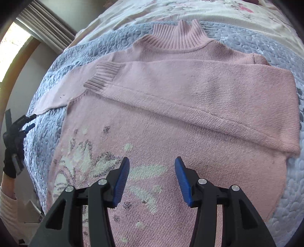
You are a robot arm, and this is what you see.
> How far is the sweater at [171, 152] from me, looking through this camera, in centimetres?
14.6
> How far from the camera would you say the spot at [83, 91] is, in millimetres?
250
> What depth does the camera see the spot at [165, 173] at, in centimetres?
13.8
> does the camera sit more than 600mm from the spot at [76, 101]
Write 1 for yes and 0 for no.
0
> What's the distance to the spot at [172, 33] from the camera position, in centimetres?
23.4
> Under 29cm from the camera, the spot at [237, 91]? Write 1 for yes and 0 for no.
1
